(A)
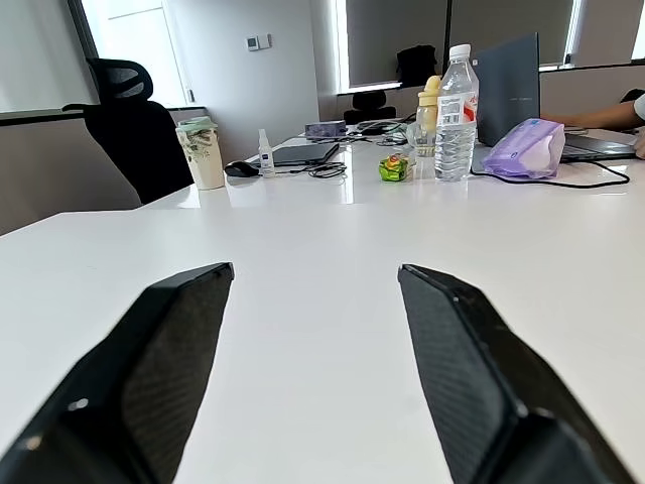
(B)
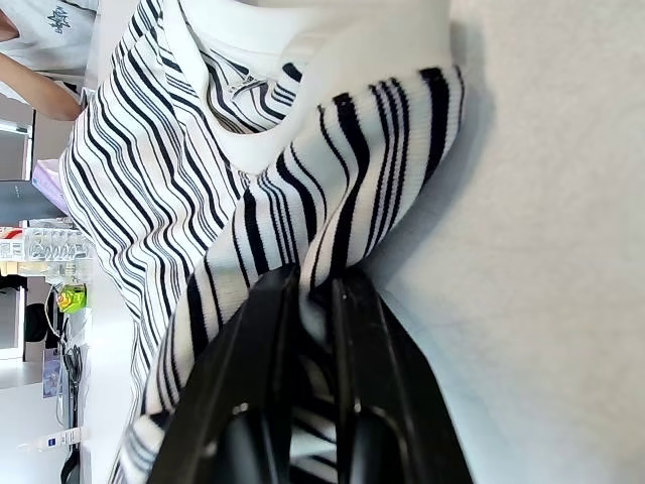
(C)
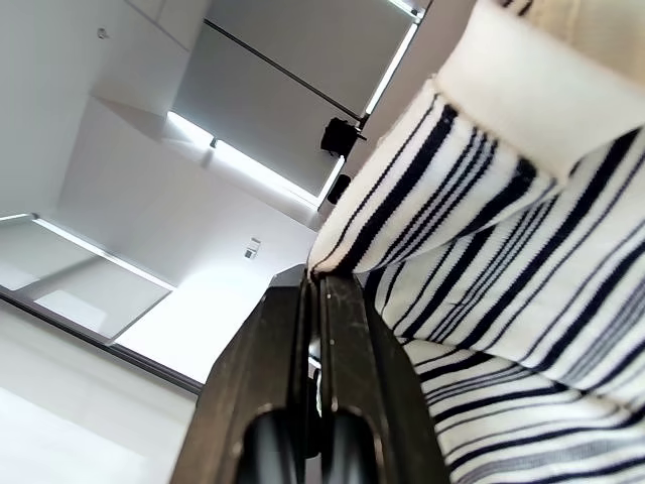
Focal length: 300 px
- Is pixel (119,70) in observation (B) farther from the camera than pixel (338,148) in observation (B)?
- Yes.
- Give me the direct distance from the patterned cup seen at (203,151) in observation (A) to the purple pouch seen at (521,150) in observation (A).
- Just about 25.5in.
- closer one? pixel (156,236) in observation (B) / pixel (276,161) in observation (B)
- It's pixel (276,161) in observation (B).
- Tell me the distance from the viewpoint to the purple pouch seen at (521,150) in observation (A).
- 21.2in, roughly.
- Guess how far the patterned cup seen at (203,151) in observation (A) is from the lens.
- It's about 27.5in away.
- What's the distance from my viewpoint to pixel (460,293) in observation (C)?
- Around 3.9in.
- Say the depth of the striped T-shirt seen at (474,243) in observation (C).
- It's roughly 3.5in from the lens.
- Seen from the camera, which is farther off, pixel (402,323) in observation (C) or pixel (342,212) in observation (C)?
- Pixel (402,323) in observation (C) is the more distant one.
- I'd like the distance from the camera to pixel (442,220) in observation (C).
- About 3.2in.
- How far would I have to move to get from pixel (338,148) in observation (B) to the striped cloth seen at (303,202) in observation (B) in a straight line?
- I'd say 0.7in.
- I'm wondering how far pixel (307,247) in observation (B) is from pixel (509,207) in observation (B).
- Approximately 2.1in.
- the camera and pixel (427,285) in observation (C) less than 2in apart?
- No.
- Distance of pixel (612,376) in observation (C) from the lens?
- That's 3.6in.
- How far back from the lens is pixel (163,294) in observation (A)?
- Around 2.7in.
